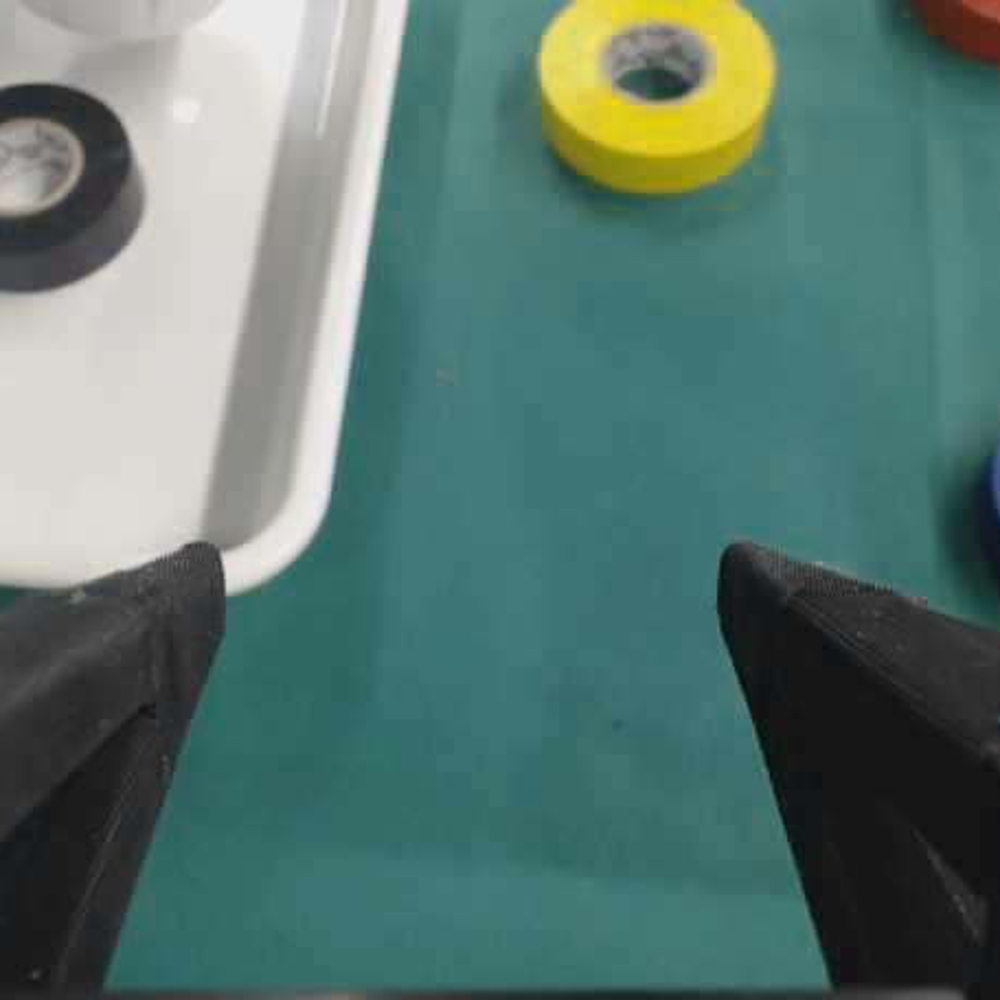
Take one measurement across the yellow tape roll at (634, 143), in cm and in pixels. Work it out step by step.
Real span: about 7.1 cm
Edges: (542, 97), (770, 97)
Span in pixels = 770 - 542 = 228 px
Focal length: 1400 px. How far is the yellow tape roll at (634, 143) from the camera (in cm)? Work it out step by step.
Depth = focal length * real span / span in pixels = 1400 * 7.1 / 228 = 43.6 cm
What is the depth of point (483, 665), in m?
0.375
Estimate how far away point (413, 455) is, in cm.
40.4
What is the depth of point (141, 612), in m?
0.135
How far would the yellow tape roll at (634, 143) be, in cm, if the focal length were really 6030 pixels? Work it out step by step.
Depth = focal length * real span / span in pixels = 6030 * 7.1 / 228 = 187.8 cm
